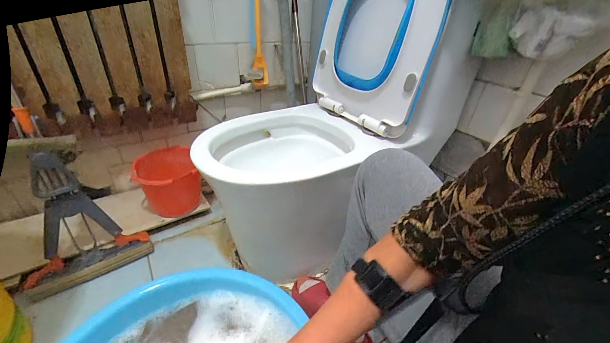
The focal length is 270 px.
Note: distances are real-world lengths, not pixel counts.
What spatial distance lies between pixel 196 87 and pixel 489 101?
91.6 cm

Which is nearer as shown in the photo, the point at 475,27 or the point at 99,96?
the point at 475,27

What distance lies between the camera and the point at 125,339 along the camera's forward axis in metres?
0.497

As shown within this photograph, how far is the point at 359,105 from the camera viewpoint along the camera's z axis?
0.724m

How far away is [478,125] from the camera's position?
0.785 m

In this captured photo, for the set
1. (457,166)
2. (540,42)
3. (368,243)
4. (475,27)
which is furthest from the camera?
(457,166)

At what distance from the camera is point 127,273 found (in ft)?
2.501

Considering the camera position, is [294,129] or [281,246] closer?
[281,246]

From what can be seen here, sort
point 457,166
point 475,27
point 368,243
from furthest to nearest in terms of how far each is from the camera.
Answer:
point 457,166 > point 475,27 > point 368,243

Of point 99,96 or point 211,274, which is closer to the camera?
point 211,274

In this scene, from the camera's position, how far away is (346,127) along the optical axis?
2.539ft

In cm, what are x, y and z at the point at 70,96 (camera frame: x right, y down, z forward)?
(-59.8, -19.1, 68.2)

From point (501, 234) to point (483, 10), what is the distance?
0.566 metres

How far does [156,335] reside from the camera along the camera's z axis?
0.489m

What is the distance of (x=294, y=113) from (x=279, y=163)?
0.161m

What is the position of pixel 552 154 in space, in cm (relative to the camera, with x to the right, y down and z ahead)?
(17.1, -1.1, 18.4)

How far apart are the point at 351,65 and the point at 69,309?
3.383 ft

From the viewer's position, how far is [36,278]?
650 millimetres

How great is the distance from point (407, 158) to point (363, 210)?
0.113 metres

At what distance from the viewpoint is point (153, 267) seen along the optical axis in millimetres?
804

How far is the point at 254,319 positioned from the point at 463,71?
0.743 meters

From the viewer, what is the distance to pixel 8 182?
78.2cm

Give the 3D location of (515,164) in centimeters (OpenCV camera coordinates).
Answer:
(16.5, -0.6, 20.9)
